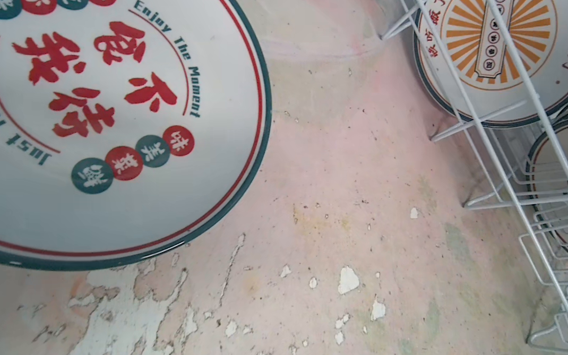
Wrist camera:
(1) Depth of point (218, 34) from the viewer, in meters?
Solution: Approximately 0.253 m
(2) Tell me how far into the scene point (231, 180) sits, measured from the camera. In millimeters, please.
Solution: Approximately 223 mm
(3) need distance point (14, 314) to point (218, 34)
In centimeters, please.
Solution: Approximately 18.6 cm
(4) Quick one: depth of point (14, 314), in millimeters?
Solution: Approximately 175 mm
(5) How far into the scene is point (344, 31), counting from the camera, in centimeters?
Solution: Approximately 33.9 cm
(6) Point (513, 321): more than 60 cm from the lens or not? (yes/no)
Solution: No
